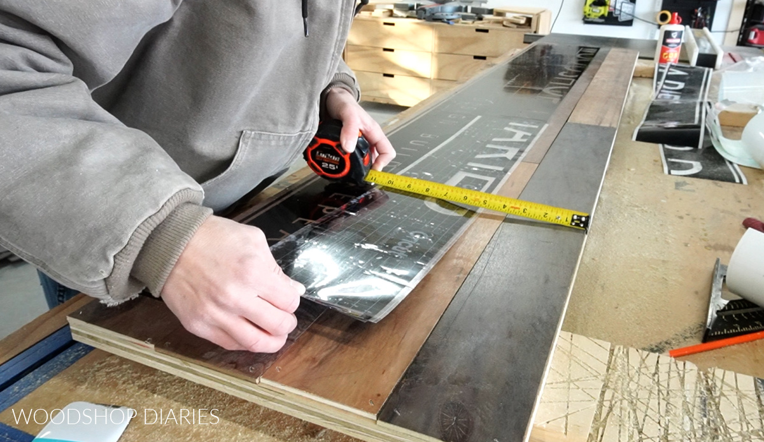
The hoodie sleeve cuff at (167,246) lies at roughly 26.3 inches from the camera.
The camera is separated from the spot at (92,155) by 25.7 inches.
The estimated depth of the spot at (542,355) from the camera is 28.7 inches.
Looking at the spot at (169,231) and the spot at (619,364), what sits nearer the lens is the spot at (169,231).
A string stretched from the spot at (169,231) to the hoodie sleeve cuff at (167,246) would measure 0.5 inches.
